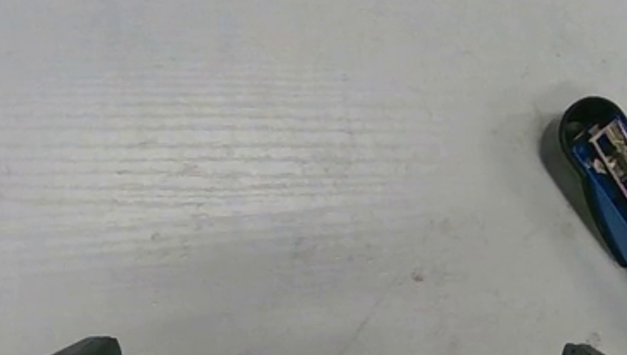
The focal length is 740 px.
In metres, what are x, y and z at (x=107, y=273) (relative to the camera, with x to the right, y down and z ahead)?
(-0.073, 0.035, 0.268)

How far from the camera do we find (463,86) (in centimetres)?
28.6

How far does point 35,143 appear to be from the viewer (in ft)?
0.882

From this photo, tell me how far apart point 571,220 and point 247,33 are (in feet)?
0.468

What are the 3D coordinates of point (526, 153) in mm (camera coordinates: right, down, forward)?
(83, -9, 286)

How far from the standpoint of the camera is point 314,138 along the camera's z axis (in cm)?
27.9

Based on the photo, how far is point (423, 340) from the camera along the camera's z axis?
27.7 cm

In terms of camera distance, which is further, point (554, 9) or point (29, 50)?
point (554, 9)

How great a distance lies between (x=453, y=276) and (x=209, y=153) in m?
0.102

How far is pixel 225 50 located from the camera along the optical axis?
0.278 metres

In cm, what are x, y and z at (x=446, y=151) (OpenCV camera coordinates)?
(5.1, -0.9, 28.3)

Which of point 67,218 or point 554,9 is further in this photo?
point 554,9

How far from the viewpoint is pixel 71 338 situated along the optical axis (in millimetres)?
265

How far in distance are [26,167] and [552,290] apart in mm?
200

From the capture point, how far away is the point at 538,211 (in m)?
0.285

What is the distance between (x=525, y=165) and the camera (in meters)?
0.286

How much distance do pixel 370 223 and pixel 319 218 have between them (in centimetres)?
1.9

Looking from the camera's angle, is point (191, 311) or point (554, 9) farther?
point (554, 9)

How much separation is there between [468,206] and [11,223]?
0.166 meters

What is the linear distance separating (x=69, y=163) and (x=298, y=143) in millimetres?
81

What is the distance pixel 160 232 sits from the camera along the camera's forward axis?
10.66 inches
